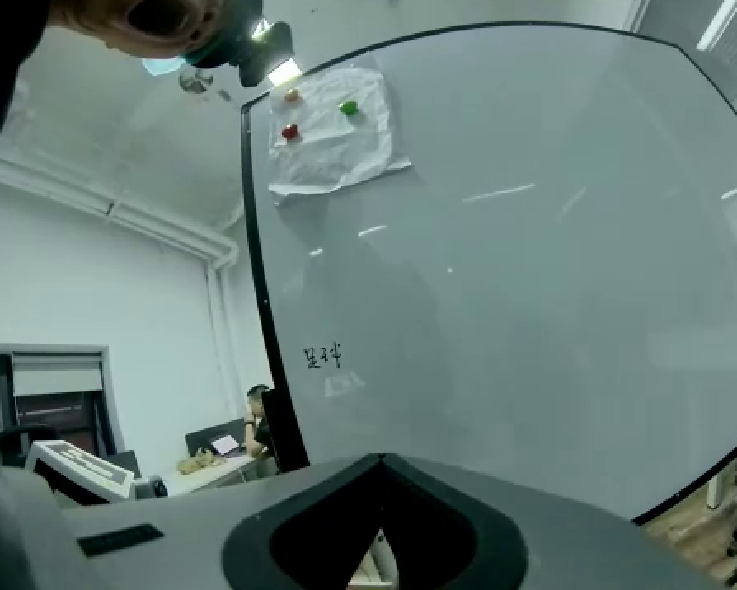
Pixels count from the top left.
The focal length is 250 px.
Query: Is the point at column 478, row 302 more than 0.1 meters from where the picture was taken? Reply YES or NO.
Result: YES
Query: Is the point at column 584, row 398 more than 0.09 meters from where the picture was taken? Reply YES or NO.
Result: YES
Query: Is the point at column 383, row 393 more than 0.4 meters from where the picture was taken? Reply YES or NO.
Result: NO
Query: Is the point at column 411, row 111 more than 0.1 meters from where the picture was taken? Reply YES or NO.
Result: YES
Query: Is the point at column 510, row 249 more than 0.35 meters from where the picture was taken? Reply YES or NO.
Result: NO
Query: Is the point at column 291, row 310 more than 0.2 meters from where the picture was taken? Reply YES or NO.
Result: YES
